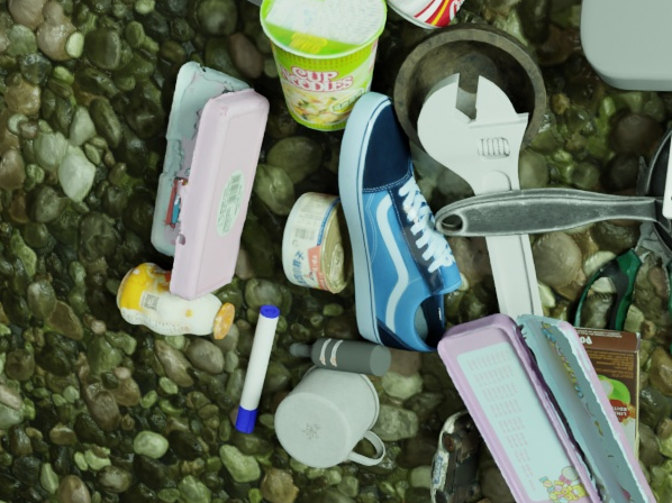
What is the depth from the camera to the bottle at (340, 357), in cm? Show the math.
Opposite edges: (289, 347), (391, 362)
Actual span across the line of sight ≈ 9.7 cm
Apparent span = √((391 − 289)² + (362 − 347)²) = 103 px
Focal length ≈ 1030 px
Distance = focal length × actual span ÷ apparent span = 1030 × 9.7 ÷ 103 = 97.0 cm
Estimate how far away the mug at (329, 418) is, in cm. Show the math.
Opposite edges: (274, 415), (378, 415)
Actual span across the line of sight ≈ 10.0 cm
Apparent span = 378 − 274 = 104 px
Distance = focal length × actual span ÷ apparent span = 1030 × 10.0 ÷ 104 = 99.0 cm
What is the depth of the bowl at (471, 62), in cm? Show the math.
Opposite edges: (391, 94), (546, 93)
Actual span across the line of sight ≈ 12.7 cm
Apparent span = √((546 − 391)² + (94 − 93)²) = 155 px
Distance = focal length × actual span ÷ apparent span = 1030 × 12.7 ÷ 155 = 84.4 cm
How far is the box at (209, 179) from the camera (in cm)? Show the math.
Opposite edges: (226, 73), (180, 297)
Actual span across the line of sight ≈ 21.0 cm
Apparent span = √((226 − 180)² + (297 − 73)²) = 229 px
Distance = focal length × actual span ÷ apparent span = 1030 × 21.0 ÷ 229 = 94.5 cm
